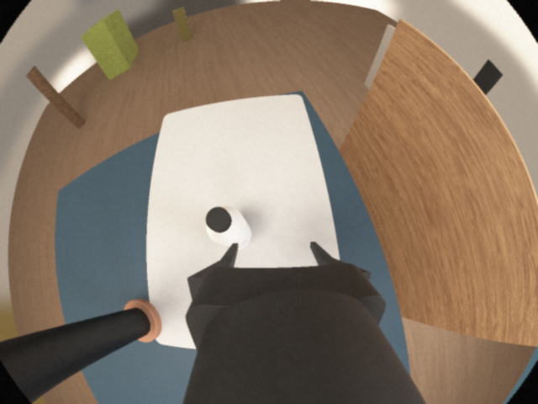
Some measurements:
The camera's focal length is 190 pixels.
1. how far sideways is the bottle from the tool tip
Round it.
left: 5 cm
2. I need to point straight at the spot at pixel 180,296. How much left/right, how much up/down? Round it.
left: 16 cm; down: 16 cm
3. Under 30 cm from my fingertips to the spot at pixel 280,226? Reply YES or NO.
YES
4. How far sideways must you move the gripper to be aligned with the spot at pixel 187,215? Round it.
left: 15 cm
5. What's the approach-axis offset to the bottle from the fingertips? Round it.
8 cm
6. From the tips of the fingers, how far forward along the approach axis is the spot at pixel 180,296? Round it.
11 cm
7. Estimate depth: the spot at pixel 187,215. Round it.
35 cm
